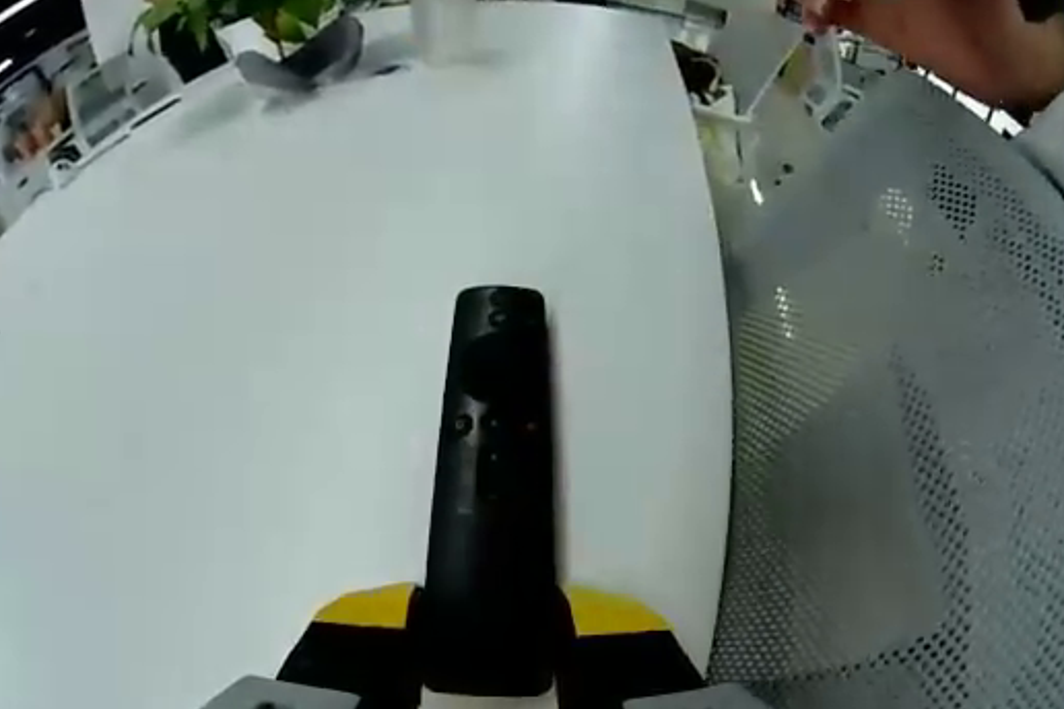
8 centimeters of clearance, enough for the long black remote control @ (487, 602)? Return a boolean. true
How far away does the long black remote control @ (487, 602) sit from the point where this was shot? 10.2 centimeters
